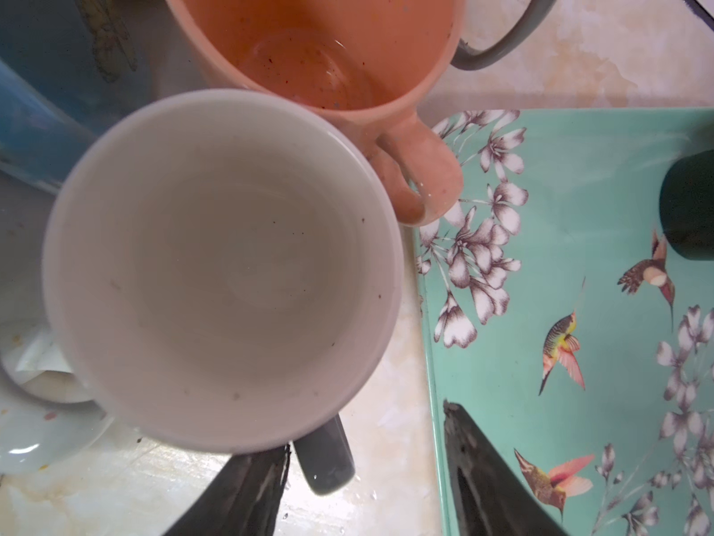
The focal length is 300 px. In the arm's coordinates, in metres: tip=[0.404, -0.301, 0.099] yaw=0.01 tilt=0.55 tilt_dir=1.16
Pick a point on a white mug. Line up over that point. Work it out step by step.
White mug: pixel (16, 432)
Spot straight below the gripper: (324, 353)
Error right in the picture ≈ -0.087 m
Error up in the picture ≈ 0.010 m (measured in the arm's xy plane; from this camera angle, the point appears below the landing spot)
Picture right, in the arm's axes = (cos(yaw), sin(yaw)) = (cos(0.01), sin(0.01)) = (1.000, 0.010)
Picture up, in the arm's axes = (-sin(yaw), cos(yaw)) = (-0.010, 1.000)
Move = error right × picture right + error up × picture up = -0.087 × (1.000, 0.010) + 0.010 × (-0.010, 1.000) = (-0.087, 0.009) m
Target = tip + move = (0.404, -0.301) + (-0.087, 0.009) = (0.317, -0.292) m
Length of the move = √((-0.087)² + 0.009²) = 0.087 m
Lined up to begin with (within 0.02 m)? 0.087 ≥ 0.02, so no
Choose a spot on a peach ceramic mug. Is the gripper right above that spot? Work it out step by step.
Peach ceramic mug: pixel (355, 58)
Spot straight below the gripper: (324, 353)
Error right in the picture ≈ 0.014 m
Error up in the picture ≈ 0.155 m
Picture right, in the arm's axes = (cos(yaw), sin(yaw)) = (cos(0.01), sin(0.01)) = (1.000, 0.010)
Picture up, in the arm's axes = (-sin(yaw), cos(yaw)) = (-0.010, 1.000)
Move = error right × picture right + error up × picture up = 0.014 × (1.000, 0.010) + 0.155 × (-0.010, 1.000) = (0.012, 0.155) m
Target = tip + move = (0.404, -0.301) + (0.012, 0.155) = (0.416, -0.146) m
Length of the move = √(0.012² + 0.155²) = 0.155 m
Lined up (within 0.02 m)? 0.155 ≥ 0.02, so no
